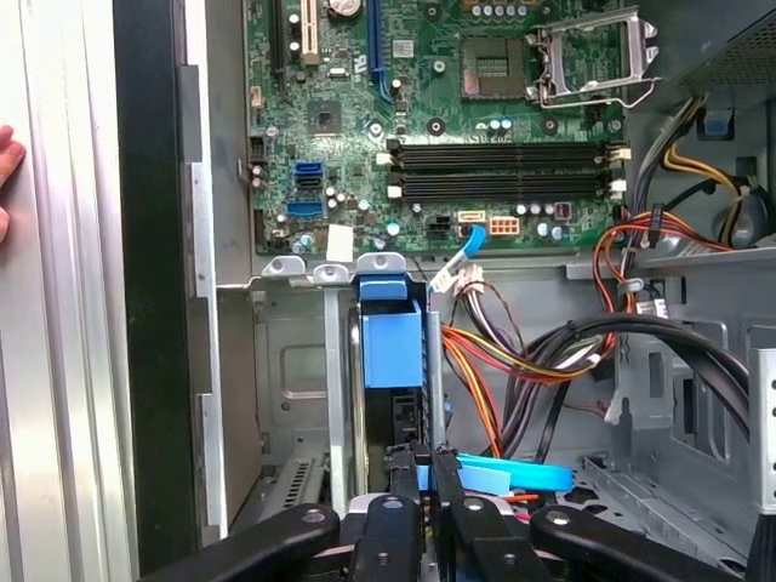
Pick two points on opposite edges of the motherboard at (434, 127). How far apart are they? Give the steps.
Physical size ≈ 24.7 cm
Edges: (250, 127), (622, 127)
Size in the image = 622 − 250 = 372 px
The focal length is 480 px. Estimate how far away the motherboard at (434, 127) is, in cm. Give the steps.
Distance = focal length × physical size / size in the image = 480 × 24.7 / 372 = 31.9 cm
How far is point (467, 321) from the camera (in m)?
0.325
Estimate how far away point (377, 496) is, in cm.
12.6
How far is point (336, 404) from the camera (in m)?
0.176
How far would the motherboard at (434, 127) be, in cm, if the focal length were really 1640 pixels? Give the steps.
Distance = focal length × physical size / size in the image = 1640 × 24.7 / 372 = 108.9 cm
